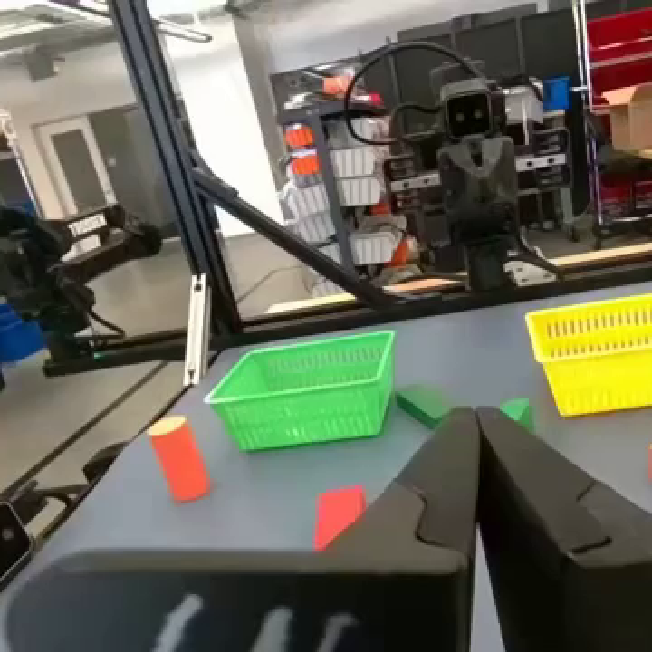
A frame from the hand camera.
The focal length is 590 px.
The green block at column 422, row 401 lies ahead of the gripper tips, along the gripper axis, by 13.8 in.
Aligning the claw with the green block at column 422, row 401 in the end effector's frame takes 0.1 in left and 6.9 in down.
